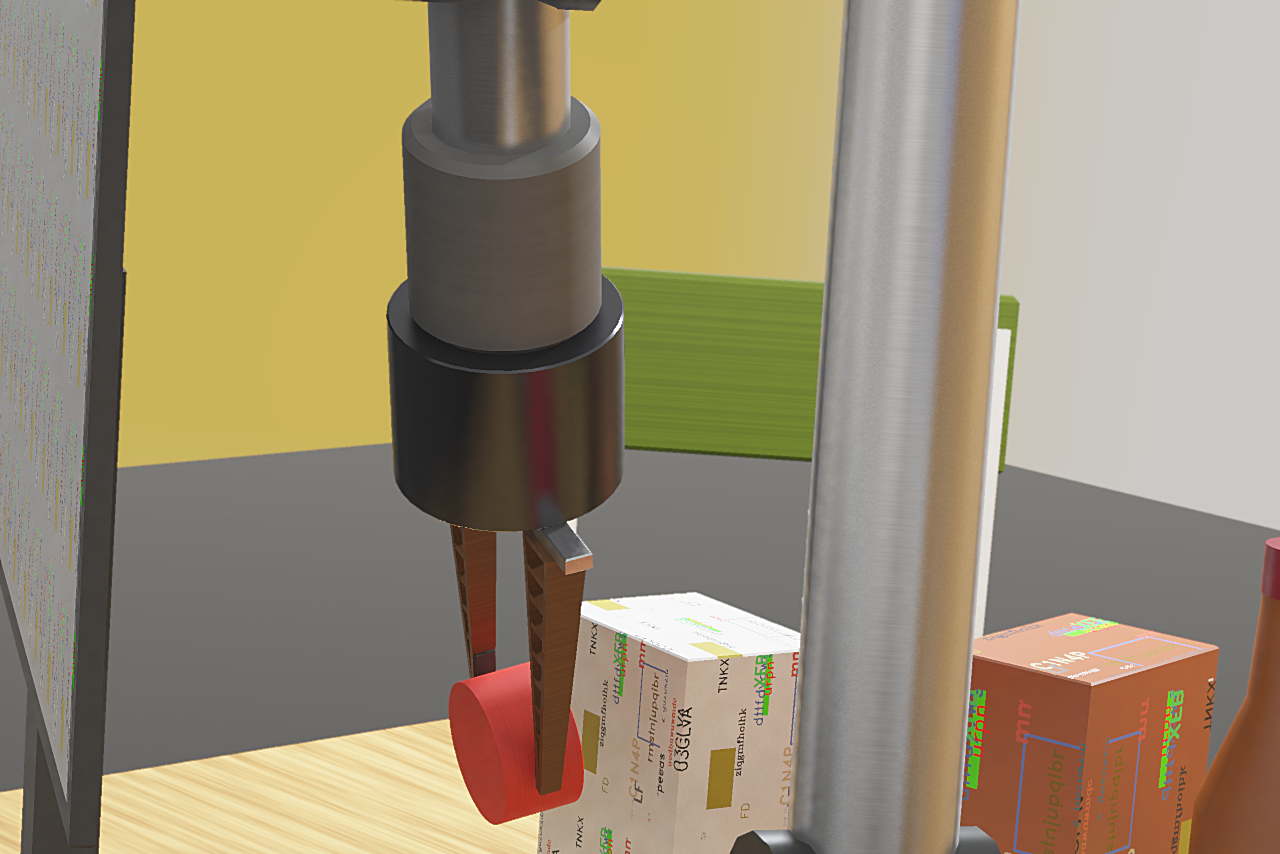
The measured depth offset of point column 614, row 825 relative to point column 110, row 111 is 0.28 m.
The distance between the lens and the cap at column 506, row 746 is 1.17 m.
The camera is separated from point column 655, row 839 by 1.28 m.
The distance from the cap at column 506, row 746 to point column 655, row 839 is 0.13 m.
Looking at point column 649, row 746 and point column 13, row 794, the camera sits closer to point column 649, row 746.
